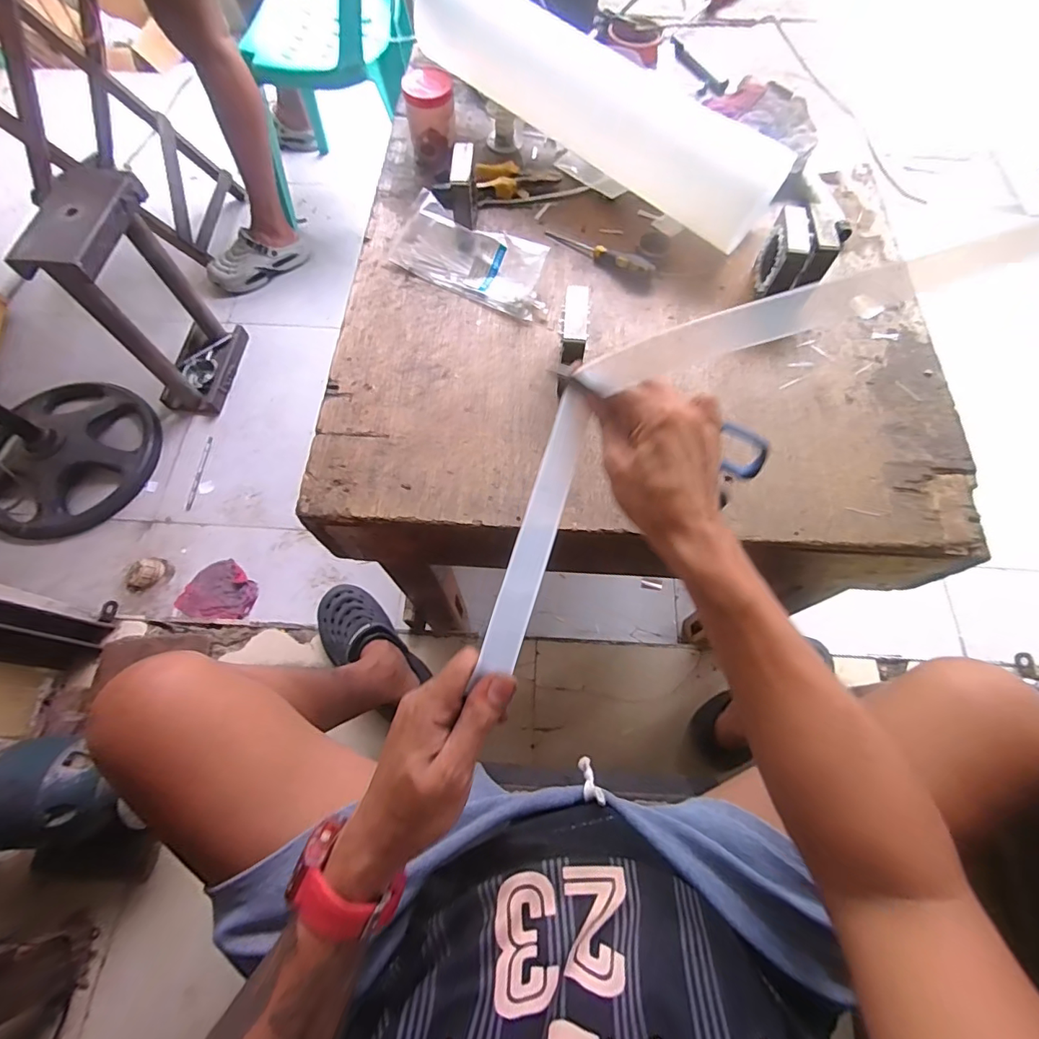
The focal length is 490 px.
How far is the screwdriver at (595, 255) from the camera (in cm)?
56.8
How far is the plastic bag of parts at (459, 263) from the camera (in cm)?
55.4
